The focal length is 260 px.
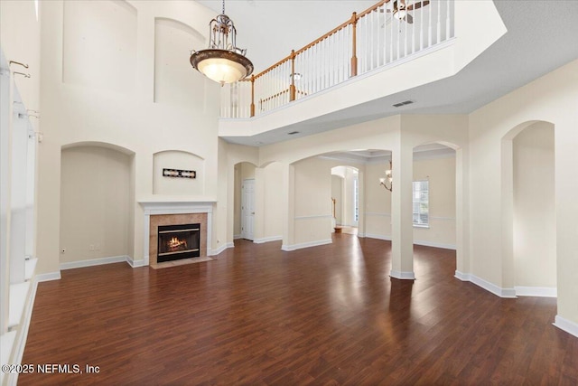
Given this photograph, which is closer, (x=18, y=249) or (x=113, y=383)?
(x=113, y=383)

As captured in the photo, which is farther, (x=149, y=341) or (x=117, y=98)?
(x=117, y=98)

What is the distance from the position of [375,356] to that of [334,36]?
5460 mm

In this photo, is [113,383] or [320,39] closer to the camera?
[113,383]

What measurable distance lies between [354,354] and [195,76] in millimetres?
7170

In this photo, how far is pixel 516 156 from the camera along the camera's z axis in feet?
14.3

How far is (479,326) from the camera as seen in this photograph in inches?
125

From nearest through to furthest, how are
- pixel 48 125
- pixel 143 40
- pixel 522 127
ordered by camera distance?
pixel 522 127
pixel 48 125
pixel 143 40

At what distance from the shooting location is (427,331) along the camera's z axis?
3.05 m

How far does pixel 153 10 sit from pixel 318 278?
7.29m

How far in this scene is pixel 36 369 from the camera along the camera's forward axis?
92.8 inches

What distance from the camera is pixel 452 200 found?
791 centimetres

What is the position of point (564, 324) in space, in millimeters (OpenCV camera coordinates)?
(3355, 1592, 3111)

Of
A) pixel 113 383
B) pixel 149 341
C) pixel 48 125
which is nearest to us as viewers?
pixel 113 383

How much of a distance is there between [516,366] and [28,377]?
445 cm

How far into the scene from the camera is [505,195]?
4184mm

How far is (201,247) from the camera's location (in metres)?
6.83

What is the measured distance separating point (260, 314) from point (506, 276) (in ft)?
13.1

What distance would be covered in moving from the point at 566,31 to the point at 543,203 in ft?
9.52

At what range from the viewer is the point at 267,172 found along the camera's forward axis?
30.0ft

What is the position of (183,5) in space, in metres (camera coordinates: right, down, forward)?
(-2.75, -4.88, 6.68)

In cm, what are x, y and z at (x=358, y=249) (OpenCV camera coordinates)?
(211, 173, 780)

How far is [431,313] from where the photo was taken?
3.53 metres
